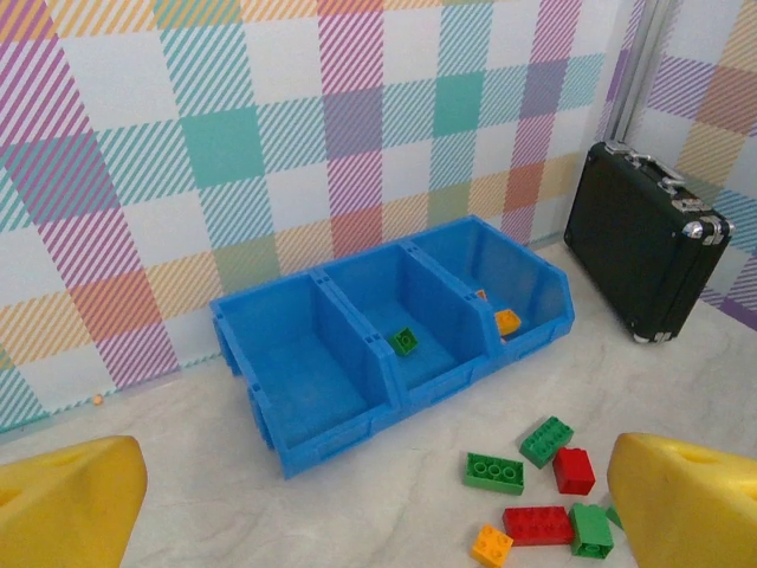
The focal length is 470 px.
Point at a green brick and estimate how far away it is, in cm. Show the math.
Location: (495, 473)
Edge pixels: (466, 468), (523, 479)
Apparent size = √((523 - 466)² + (479 - 468)²) = 58 px
Real size ≈ 6.4 cm
Distance = focal length · real size / apparent size = 470 · 6.4 / 58 = 51.9 cm
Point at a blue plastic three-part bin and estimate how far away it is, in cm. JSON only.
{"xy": [305, 336], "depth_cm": 71.2}
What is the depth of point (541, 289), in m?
0.702
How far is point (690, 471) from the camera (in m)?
0.072
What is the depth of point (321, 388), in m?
0.637
